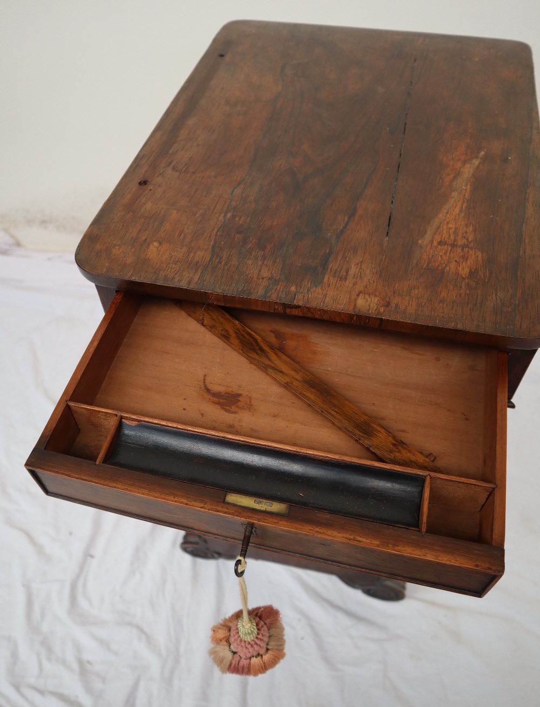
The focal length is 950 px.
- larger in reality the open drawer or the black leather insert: open drawer
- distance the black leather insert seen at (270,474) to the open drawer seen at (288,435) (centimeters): 4.4
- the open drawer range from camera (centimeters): 77.5
